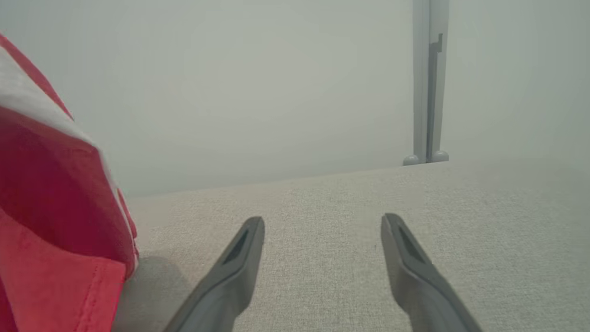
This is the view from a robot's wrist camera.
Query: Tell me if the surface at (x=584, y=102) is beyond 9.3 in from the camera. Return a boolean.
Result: true
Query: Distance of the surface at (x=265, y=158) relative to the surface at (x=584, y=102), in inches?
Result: 29.4 in
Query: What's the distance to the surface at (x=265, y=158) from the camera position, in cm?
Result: 75.7 cm
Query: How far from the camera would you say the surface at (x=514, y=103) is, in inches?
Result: 24.2 in
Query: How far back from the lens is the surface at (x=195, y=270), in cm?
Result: 30.3 cm
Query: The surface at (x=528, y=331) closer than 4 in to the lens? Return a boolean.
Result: false
